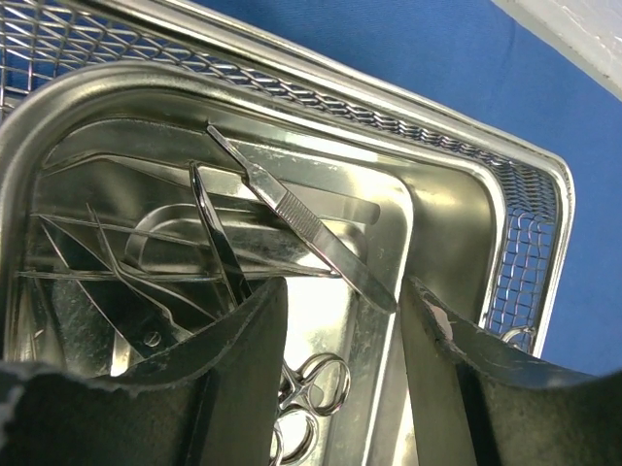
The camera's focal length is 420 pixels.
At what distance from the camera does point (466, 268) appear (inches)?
That's 6.7 inches.
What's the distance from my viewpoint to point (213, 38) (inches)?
3.0 inches or so.
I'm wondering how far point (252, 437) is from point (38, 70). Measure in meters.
approx 0.108 meters
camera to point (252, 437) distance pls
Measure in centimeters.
Approximately 9.2 centimeters.
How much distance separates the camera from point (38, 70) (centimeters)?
It's about 11.6 centimeters away.
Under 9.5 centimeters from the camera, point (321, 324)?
no
